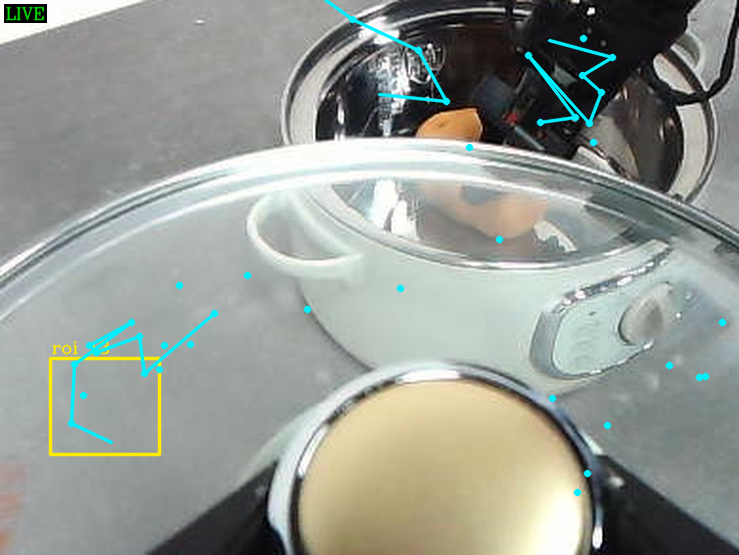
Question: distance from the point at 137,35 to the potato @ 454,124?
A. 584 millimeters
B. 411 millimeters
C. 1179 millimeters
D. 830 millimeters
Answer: B

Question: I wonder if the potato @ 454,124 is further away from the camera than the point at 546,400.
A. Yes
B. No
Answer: A

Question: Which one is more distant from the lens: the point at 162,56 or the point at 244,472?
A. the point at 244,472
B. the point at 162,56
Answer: B

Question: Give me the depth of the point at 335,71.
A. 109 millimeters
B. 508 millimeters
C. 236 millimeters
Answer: B

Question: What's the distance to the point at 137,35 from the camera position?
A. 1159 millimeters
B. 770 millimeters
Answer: B

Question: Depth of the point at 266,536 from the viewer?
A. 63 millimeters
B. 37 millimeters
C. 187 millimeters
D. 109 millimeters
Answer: D

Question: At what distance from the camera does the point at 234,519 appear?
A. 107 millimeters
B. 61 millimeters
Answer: A

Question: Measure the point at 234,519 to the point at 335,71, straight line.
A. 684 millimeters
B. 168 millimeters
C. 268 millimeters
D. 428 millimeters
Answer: D

